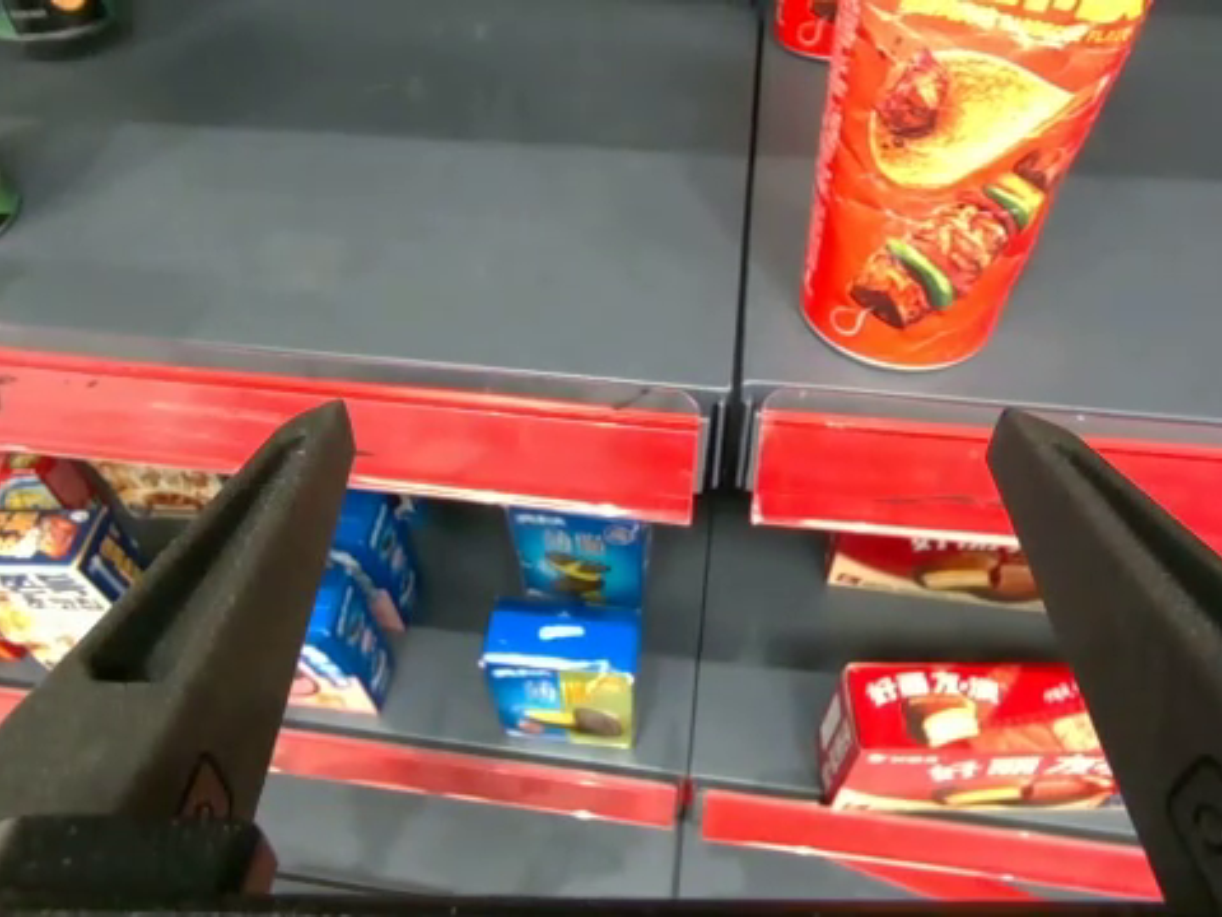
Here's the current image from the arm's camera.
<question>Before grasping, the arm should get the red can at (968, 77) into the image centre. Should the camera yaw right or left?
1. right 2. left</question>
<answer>1. right</answer>
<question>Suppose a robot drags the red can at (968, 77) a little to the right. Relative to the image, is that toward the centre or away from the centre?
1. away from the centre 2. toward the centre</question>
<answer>1. away from the centre</answer>
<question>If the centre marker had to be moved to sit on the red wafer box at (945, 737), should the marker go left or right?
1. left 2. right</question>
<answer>2. right</answer>
